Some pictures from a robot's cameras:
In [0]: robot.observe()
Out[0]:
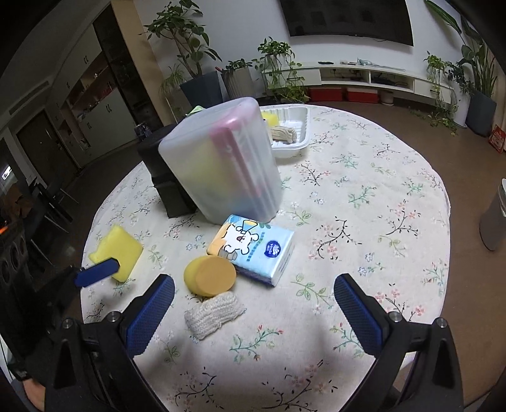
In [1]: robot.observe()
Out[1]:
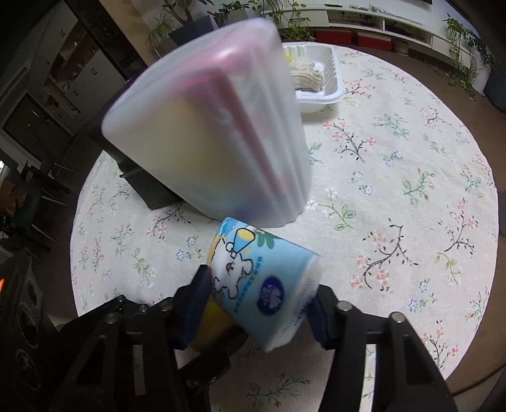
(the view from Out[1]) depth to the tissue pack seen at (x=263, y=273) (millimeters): 93
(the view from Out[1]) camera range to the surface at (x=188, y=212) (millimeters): 180
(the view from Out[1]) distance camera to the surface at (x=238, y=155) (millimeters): 81
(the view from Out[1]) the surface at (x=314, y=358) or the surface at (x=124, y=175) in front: surface at (x=314, y=358)
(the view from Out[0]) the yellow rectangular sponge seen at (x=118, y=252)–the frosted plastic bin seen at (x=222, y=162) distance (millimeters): 185
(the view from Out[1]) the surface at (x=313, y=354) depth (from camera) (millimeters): 106
